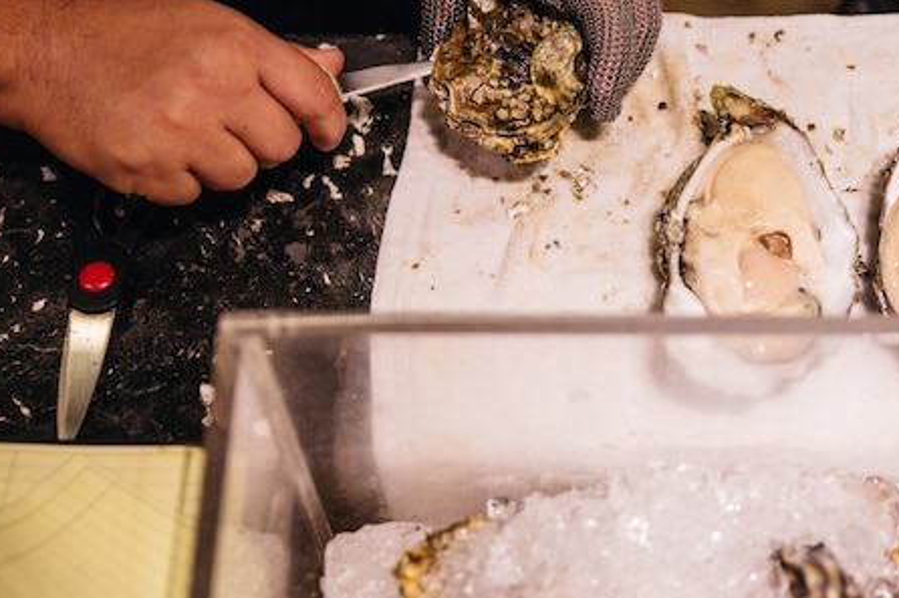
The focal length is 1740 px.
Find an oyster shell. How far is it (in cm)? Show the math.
Position in the image: (756, 222)
Opposite edges: (726, 85), (773, 315)
Span in the image = √((773 - 726)² + (315 - 85)²) = 235 px
True span ≈ 10.5 cm
Depth = focal length × true span / span in the image = 1740 × 10.5 / 235 = 77.7 cm
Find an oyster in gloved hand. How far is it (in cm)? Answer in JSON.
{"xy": [510, 77], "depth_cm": 79.6}
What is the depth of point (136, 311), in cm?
81.2
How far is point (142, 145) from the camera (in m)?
0.784
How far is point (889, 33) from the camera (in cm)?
88.9
